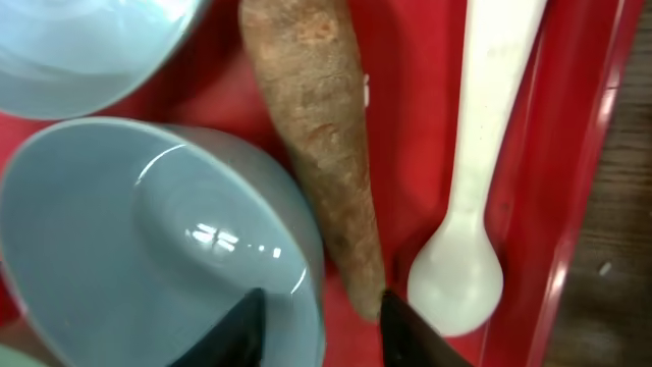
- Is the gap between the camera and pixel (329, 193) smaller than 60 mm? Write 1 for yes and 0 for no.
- 0
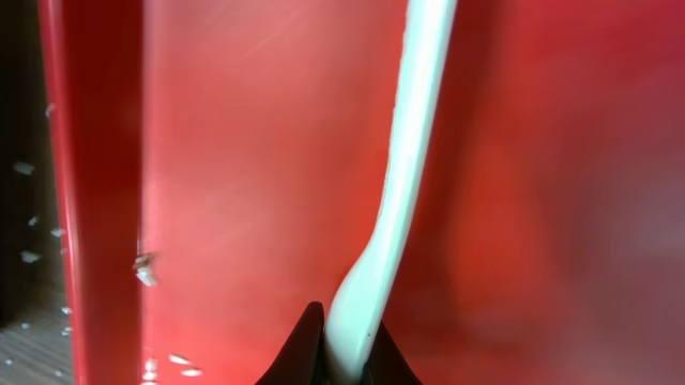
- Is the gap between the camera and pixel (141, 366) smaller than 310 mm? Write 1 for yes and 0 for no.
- 1
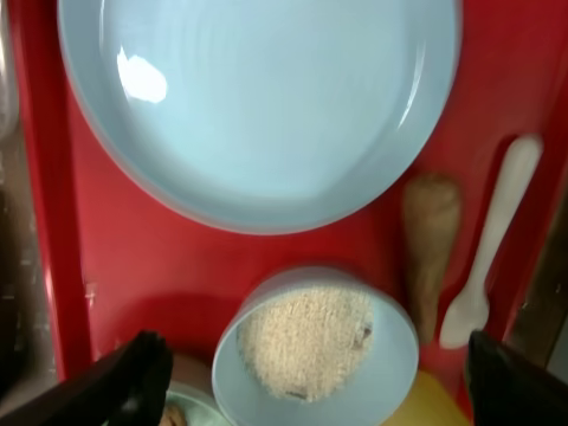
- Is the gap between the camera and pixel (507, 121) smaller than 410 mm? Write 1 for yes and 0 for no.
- 1
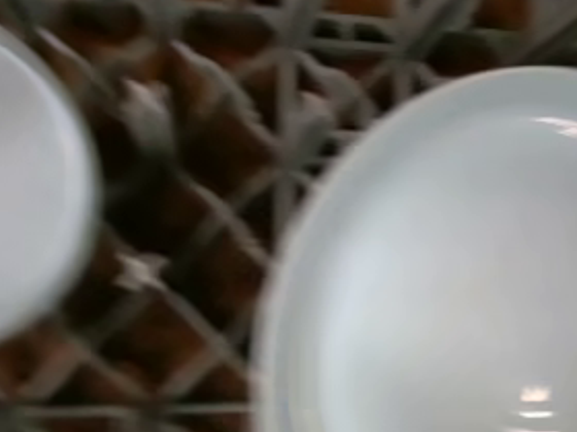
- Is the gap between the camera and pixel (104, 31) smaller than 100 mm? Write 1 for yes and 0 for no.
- 0
